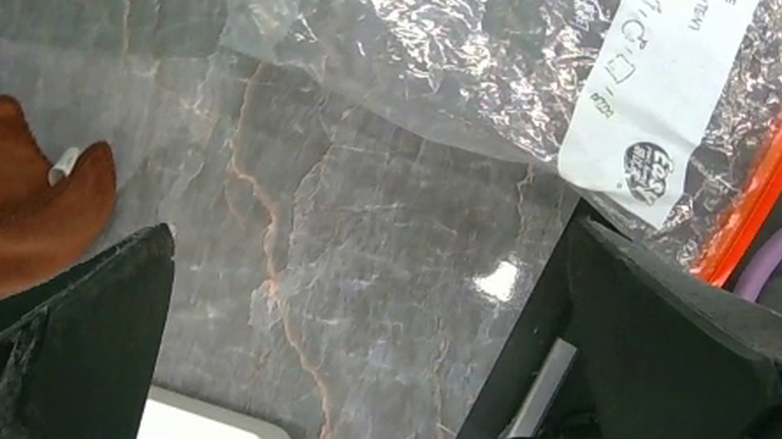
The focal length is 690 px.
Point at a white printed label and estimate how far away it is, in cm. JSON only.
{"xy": [652, 90], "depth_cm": 27.5}
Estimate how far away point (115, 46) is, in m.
0.40
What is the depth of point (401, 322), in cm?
34.6
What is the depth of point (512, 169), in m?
0.33
